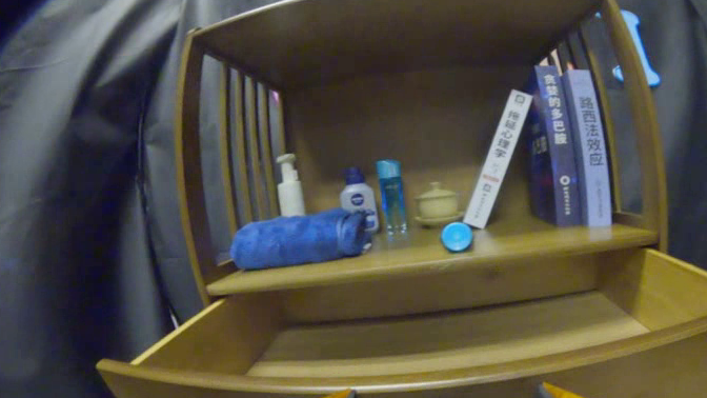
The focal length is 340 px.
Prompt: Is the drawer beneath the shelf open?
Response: Yes, it is open.

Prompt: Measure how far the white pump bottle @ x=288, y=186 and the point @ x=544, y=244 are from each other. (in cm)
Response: Between the white pump bottle @ x=288, y=186 and the point @ x=544, y=244, the distance is 43.9 centimetres.

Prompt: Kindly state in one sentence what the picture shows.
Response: The picture shows a wooden cabinet with an open drawer and a shelf holding a rolled blue towel, bottles, a lidded cup and books.

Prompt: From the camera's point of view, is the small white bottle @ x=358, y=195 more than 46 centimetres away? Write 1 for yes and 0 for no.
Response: 1

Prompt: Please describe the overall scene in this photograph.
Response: A brown wooden cabinet with slatted sides stands before dark draped material, and its drawer is open and appears empty. On the shelf above the drawer are a rolled blue towel, several bottles, a small lidded cup, a round blue object and some books. The books stand towards the right, with a white one leaning at an angle.

